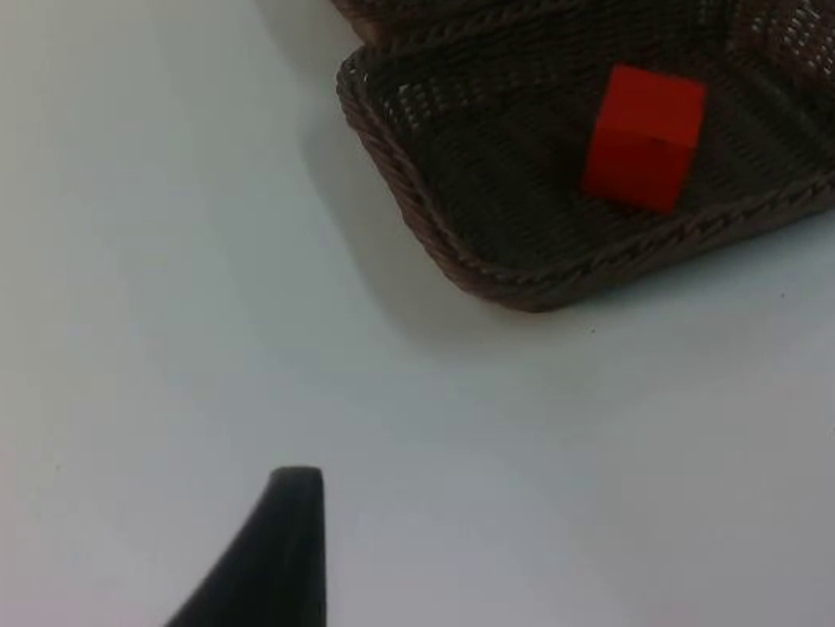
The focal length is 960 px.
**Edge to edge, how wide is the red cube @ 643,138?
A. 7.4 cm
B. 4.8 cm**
B

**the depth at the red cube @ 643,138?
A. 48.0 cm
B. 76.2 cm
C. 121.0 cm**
A

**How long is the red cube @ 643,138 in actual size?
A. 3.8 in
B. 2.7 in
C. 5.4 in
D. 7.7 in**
B

